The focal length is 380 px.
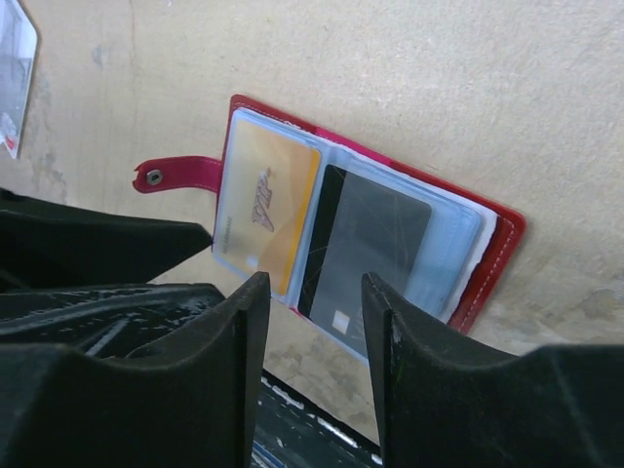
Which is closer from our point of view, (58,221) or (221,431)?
(221,431)

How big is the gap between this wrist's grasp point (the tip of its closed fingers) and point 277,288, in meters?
0.072

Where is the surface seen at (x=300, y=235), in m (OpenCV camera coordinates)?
(-0.009, -0.002, 0.197)

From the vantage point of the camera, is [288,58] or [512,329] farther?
[288,58]

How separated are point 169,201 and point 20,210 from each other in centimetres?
12.6

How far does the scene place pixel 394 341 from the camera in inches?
3.29

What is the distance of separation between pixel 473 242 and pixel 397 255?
0.107 feet

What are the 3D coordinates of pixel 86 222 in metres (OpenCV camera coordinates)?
(-0.098, -0.007, 0.160)

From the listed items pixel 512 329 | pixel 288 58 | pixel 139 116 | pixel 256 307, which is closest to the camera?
pixel 256 307

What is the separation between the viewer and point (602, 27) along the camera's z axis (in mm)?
116

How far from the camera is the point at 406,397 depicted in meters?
0.071

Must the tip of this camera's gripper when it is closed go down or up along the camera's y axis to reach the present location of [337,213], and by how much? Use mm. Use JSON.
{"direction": "up", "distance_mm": 28}

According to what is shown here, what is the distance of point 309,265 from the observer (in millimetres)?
198

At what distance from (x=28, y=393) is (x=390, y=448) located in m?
0.077

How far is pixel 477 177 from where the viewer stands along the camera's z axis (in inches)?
5.82

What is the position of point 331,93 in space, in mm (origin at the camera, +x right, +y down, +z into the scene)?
(6, -67, 176)

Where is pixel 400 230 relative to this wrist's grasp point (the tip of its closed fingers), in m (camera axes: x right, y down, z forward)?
(0.036, -0.019, 0.013)

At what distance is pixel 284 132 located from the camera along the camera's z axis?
7.38 inches

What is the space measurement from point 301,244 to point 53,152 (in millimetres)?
323

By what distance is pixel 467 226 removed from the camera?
0.146 m

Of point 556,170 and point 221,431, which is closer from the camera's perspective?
point 221,431

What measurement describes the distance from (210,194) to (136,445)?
0.700 ft

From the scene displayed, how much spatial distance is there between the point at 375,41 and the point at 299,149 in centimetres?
5.7

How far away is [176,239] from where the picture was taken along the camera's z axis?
180 mm

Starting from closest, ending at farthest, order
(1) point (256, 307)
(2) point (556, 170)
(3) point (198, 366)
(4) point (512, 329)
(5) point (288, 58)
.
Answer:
(3) point (198, 366), (1) point (256, 307), (2) point (556, 170), (4) point (512, 329), (5) point (288, 58)

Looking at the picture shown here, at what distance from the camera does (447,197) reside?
14.8 centimetres

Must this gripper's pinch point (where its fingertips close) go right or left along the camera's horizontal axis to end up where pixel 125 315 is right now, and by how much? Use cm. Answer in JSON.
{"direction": "left", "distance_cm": 6.7}
